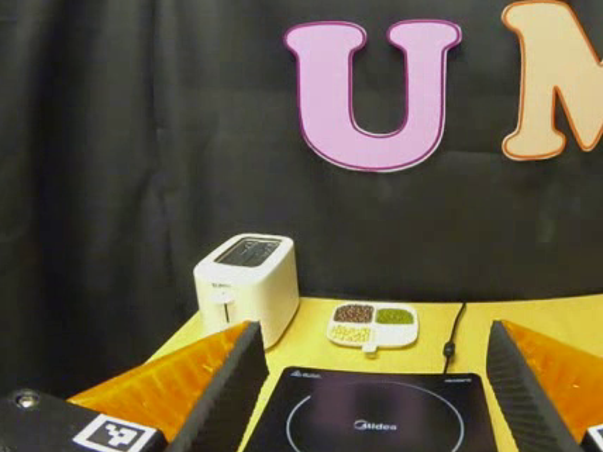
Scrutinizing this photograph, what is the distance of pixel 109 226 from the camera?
81.6 centimetres

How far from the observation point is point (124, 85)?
778 millimetres

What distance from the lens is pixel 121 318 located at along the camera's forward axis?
0.87m

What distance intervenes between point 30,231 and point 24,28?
0.37 metres

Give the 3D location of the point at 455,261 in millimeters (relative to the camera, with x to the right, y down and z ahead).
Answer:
(278, 82, 795)

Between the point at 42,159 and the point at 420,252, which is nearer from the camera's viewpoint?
the point at 42,159

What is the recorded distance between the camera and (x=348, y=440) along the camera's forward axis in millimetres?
450

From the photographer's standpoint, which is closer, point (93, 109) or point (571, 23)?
point (571, 23)

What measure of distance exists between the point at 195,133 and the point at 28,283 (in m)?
0.45

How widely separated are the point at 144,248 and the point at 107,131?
0.27 m

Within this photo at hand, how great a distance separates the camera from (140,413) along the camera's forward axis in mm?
102

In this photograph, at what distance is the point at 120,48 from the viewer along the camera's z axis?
2.457ft

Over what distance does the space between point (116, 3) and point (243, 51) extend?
0.923 ft

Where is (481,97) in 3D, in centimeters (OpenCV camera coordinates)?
(29.3, -23.2, 66.4)

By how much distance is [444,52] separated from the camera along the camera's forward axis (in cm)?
65.1

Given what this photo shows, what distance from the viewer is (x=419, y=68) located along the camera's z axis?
67.3 cm

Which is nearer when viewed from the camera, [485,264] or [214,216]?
[485,264]

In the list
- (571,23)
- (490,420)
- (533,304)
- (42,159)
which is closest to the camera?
(490,420)

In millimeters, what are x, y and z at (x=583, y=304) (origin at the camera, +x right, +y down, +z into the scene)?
(523, 204, 736)

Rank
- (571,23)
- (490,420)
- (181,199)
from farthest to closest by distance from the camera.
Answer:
(181,199) → (571,23) → (490,420)

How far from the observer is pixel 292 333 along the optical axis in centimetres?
77.1

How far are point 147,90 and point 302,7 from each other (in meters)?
0.36
